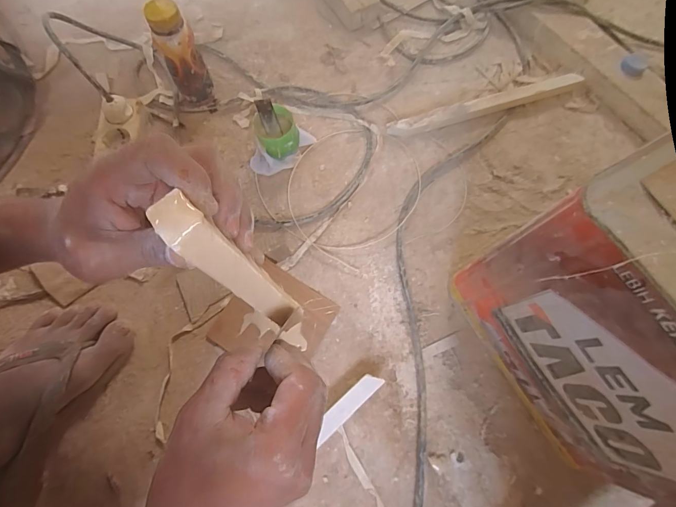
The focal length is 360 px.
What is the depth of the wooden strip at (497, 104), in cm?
53.3
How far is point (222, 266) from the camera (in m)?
0.213
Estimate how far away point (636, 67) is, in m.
0.526
